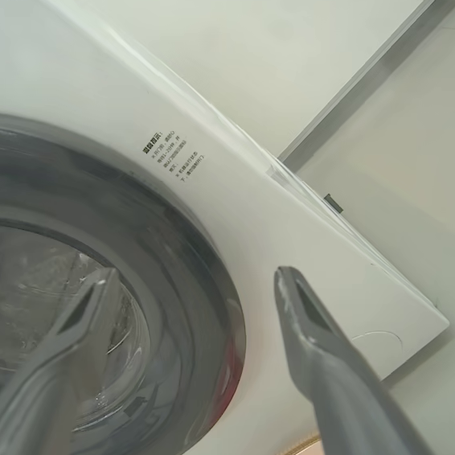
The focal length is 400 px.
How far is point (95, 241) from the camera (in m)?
0.375
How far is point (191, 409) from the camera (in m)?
0.480
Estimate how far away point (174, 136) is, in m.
0.348
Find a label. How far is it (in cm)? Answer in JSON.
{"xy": [169, 149], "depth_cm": 35.3}
